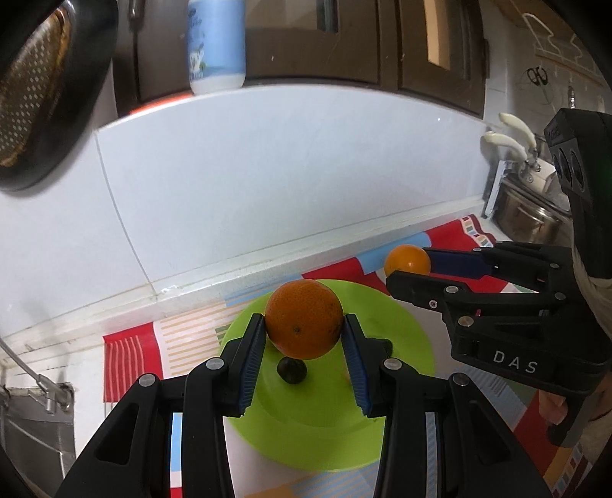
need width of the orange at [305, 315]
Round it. 4 centimeters
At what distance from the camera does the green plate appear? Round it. 17 centimeters
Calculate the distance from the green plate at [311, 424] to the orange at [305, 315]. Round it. 14 centimeters
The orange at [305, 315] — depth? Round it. 10 centimeters
